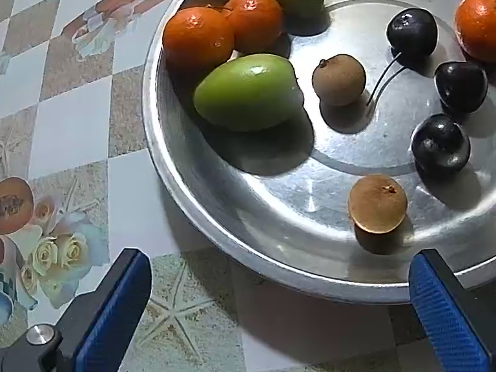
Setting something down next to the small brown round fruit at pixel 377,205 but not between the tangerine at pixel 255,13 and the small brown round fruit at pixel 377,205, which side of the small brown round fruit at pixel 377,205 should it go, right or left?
right

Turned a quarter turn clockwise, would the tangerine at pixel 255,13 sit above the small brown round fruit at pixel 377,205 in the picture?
yes

